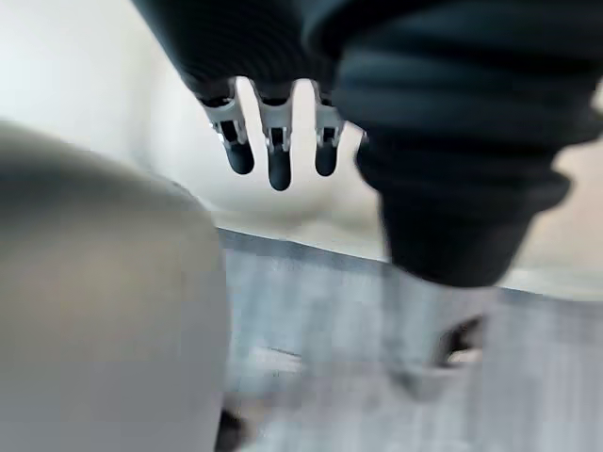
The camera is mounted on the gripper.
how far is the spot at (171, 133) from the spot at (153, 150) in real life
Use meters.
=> approx 0.03 m
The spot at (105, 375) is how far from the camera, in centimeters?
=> Somewhere near 6 cm.
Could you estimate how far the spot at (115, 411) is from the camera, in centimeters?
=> About 6 cm.
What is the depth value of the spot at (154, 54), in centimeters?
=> About 19 cm.
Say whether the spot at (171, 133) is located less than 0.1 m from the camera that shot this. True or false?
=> False.
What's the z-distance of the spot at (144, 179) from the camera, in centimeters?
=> It's about 8 cm away.
